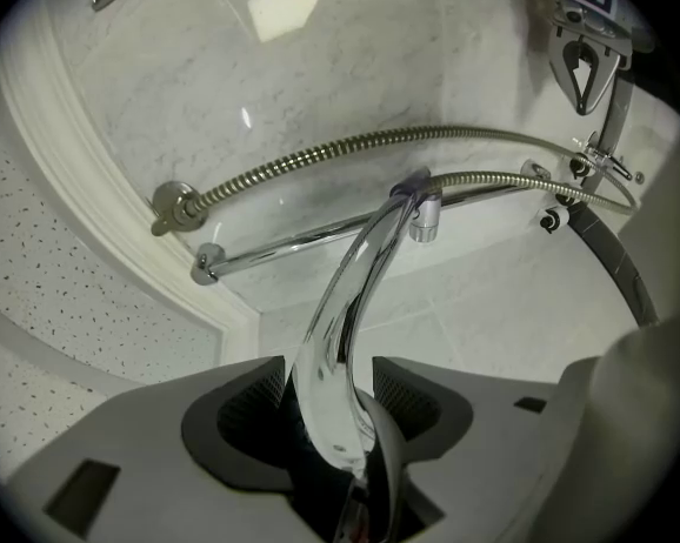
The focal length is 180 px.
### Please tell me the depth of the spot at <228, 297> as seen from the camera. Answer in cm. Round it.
32cm.

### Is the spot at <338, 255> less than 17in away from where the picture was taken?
Yes.

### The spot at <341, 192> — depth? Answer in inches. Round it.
Roughly 9in from the viewpoint.

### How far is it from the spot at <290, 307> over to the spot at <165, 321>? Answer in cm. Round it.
Just about 26cm.

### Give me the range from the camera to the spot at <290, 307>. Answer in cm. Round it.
About 42cm.

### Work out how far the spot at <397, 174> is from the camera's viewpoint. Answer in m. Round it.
About 0.22m.

